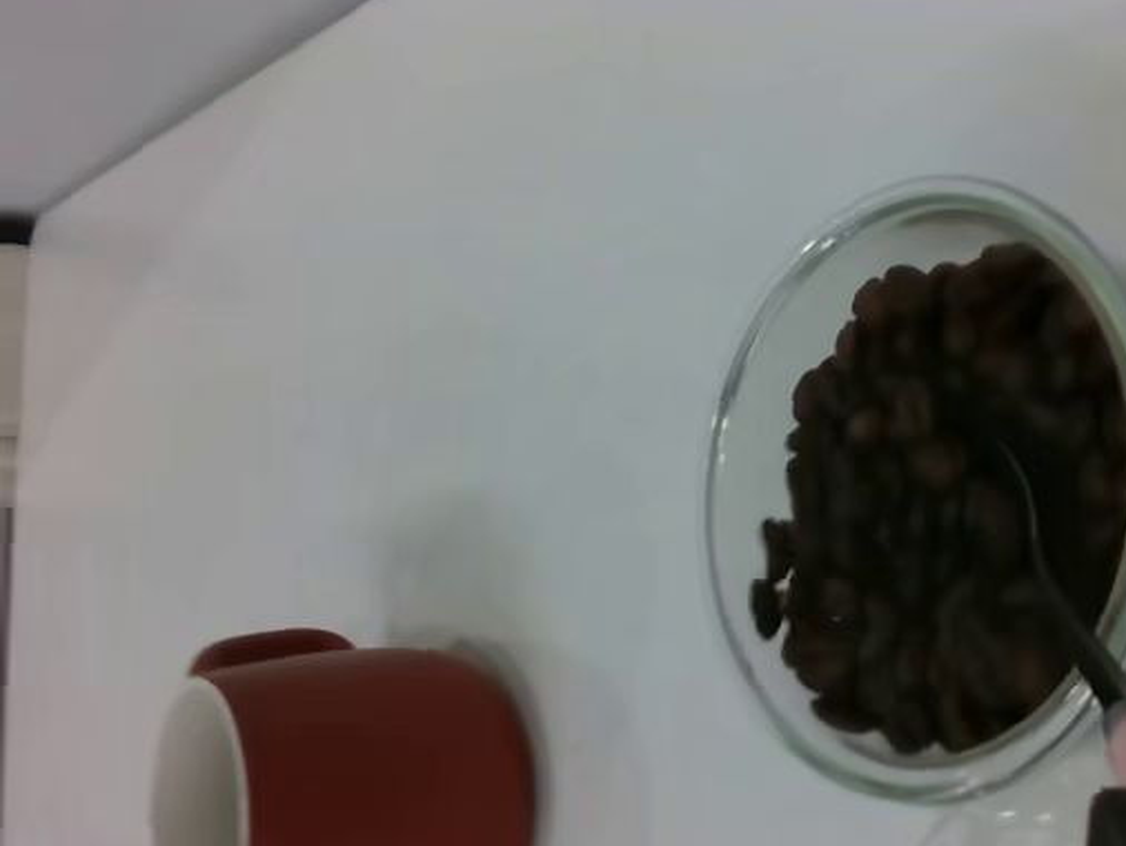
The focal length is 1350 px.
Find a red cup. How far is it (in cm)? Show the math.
Location: (343, 791)
Edge pixels: (154, 798), (532, 798)
Size in the image = 532 - 154 = 378 px
Real size ≈ 11.1 cm
Distance = focal length × real size / size in the image = 1350 × 11.1 / 378 = 39.6 cm
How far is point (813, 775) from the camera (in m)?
0.312
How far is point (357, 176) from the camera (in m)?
0.521
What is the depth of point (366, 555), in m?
0.498
